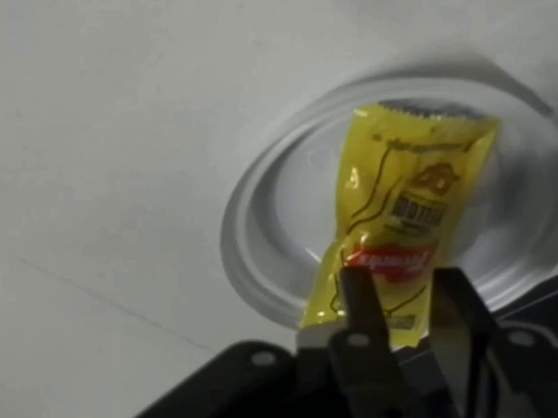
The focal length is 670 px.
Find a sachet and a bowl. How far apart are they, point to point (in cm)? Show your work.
Sachet: pixel (415, 196), depth ~ 16.4 cm
Bowl: pixel (295, 199), depth ~ 18.1 cm
Offset across the image ~ 2.9 cm
Depth offset = 18.1 - 16.4 = 1.7 cm
Distance = sqrt(offset across the image**2 + depth offset**2) = sqrt(2.9**2 + 1.7**2) = 3.4 cm
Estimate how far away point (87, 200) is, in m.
0.18
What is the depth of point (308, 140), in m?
0.17
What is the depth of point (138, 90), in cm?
15.2
